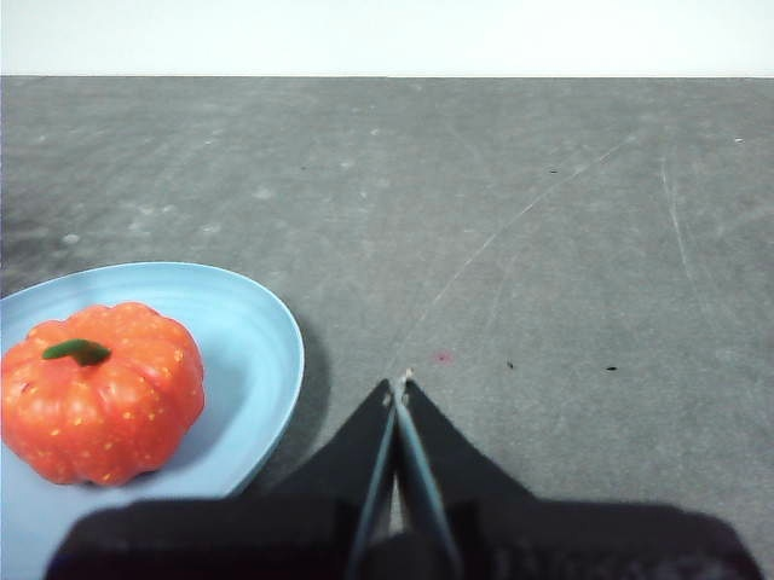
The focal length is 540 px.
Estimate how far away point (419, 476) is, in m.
0.091
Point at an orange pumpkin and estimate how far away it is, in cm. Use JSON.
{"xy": [103, 393], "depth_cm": 21.0}
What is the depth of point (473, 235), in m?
0.397
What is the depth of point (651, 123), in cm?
56.5
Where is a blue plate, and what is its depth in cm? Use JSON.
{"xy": [246, 332], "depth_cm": 30.7}
